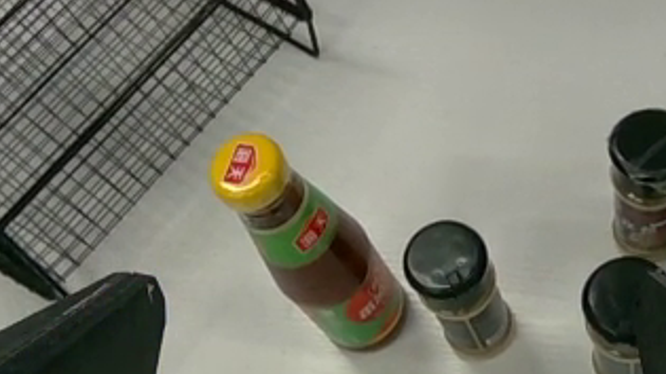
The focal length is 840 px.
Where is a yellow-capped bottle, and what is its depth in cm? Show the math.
Position in the image: (320, 256)
Endpoints: (273, 275), (340, 208)
Size in pixels = √((340 - 273)² + (275 - 208)²) = 95 px
Physical size ≈ 4.5 cm
Distance from the camera = focal length · physical size / size in pixels = 840 · 4.5 / 95 = 39.8 cm
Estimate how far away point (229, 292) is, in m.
0.536
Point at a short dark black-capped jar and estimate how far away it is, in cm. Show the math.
Position in the image: (447, 263)
Endpoints: (427, 306), (493, 273)
Size in pixels = √((493 - 427)² + (306 - 273)²) = 74 px
Physical size ≈ 3.5 cm
Distance from the camera = focal length · physical size / size in pixels = 840 · 3.5 / 74 = 39.7 cm
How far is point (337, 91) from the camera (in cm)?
59.2
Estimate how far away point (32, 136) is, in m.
0.642
